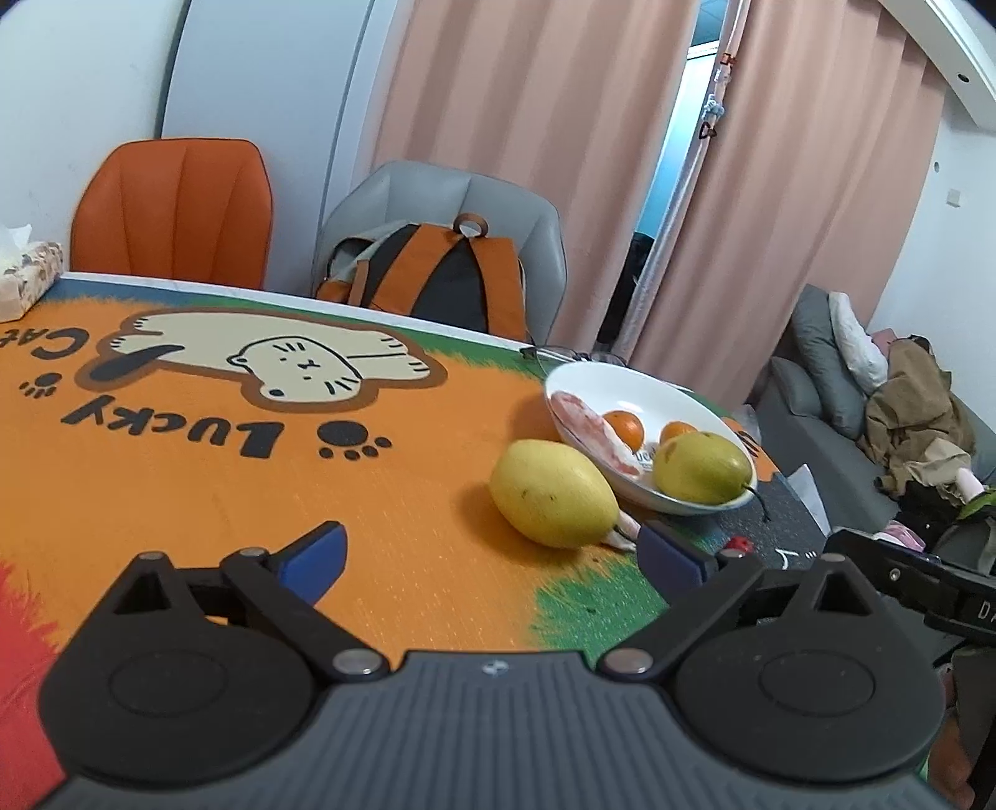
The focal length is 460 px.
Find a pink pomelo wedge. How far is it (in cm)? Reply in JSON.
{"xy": [592, 424], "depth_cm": 32.2}
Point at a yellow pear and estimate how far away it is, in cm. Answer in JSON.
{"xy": [551, 493], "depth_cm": 25.3}
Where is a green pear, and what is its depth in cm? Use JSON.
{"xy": [701, 468], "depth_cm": 30.7}
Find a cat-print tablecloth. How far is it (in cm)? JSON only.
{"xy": [187, 486], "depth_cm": 23.4}
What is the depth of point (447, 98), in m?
1.216
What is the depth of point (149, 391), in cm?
28.7
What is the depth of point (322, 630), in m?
0.066
